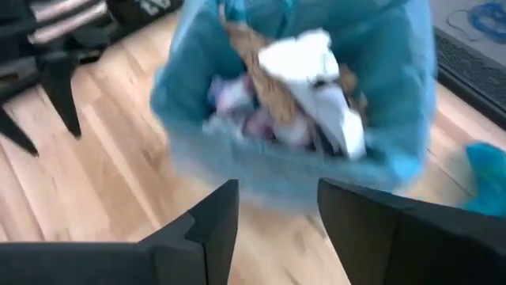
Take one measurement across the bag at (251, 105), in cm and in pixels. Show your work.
Real size ≈ 21.3 cm
Opposite edges: (151, 105), (435, 105)
Size in pixels = 435 − 151 = 284 px
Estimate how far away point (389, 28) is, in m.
0.227
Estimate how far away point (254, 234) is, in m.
0.367
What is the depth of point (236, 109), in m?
0.262
